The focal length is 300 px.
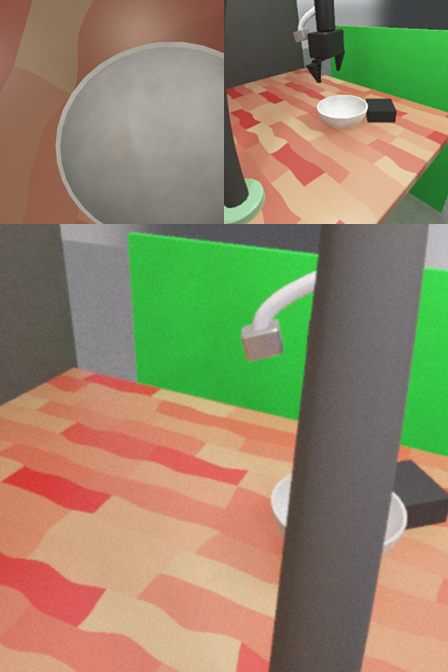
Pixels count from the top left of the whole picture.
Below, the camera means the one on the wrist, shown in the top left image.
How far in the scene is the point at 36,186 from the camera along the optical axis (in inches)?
11.03

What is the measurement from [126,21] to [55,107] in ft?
0.301

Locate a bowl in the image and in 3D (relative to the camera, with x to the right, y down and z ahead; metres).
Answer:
(168, 143), at (0.048, 0.026, 0.252)

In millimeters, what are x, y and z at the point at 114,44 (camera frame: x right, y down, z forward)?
(2, -52, 232)

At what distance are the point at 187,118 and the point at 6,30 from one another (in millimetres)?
160

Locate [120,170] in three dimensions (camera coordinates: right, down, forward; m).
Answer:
(0.007, 0.049, 0.251)

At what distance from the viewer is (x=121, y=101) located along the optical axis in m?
0.241

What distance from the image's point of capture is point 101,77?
0.206 m

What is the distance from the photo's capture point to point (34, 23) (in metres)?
0.232

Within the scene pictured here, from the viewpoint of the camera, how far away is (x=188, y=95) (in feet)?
0.774

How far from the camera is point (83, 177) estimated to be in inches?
8.92

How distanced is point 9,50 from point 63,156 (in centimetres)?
9.9

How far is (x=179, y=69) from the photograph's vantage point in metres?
0.221

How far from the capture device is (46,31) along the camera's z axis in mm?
233
